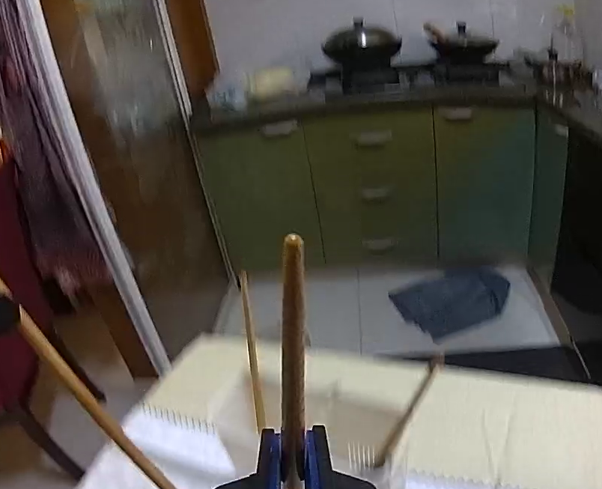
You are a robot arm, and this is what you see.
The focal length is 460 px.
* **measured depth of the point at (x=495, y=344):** 152 cm.
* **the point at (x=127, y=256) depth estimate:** 119 cm.
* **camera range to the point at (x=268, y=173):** 175 cm.
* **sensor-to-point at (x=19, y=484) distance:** 124 cm.
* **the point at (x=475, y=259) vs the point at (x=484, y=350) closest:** The point at (x=484, y=350).
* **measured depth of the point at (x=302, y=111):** 162 cm.
